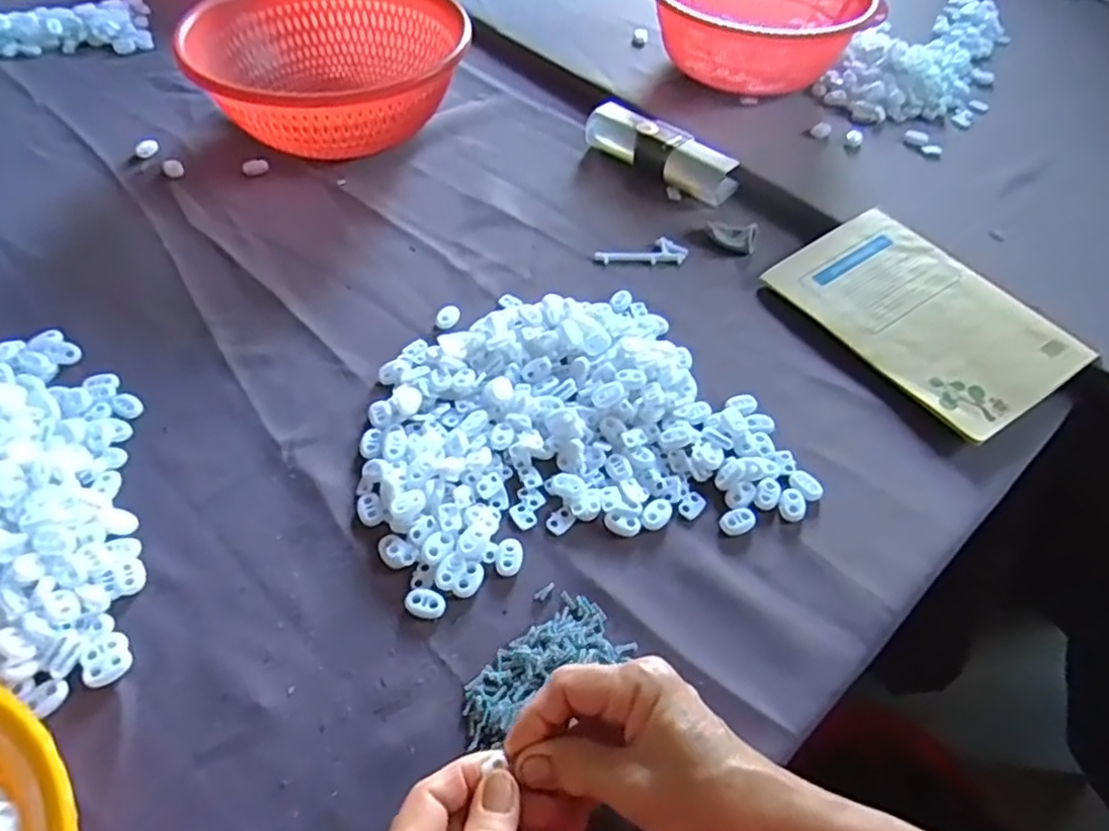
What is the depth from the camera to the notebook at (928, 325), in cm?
54.9
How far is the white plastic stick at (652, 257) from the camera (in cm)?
60.8
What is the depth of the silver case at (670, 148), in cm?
68.3
